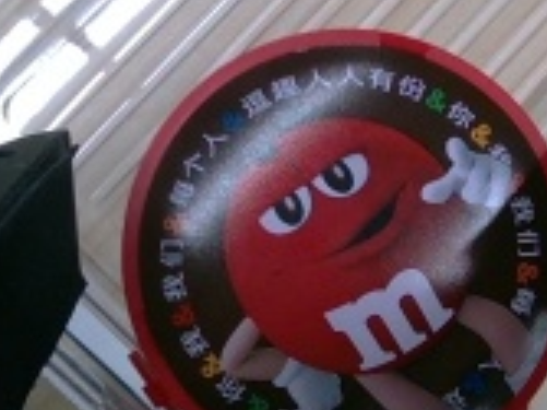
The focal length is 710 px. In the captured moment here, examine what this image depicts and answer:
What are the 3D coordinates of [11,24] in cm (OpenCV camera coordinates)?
(-6.9, -4.7, 18.5)

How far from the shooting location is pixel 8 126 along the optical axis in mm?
183

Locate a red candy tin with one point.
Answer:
(348, 260)

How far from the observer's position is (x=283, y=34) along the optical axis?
18.5 centimetres

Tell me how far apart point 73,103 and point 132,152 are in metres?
0.020

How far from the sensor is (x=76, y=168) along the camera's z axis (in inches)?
7.17

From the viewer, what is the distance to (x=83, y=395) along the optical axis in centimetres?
17.7

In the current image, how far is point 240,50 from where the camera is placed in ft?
0.604

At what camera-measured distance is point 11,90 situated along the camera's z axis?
0.184 meters

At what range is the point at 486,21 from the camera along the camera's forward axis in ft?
0.605

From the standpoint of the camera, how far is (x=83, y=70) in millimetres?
184

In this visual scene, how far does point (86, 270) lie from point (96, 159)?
2.8 cm

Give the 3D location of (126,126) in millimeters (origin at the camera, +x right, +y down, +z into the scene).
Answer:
(-38, -20, 183)
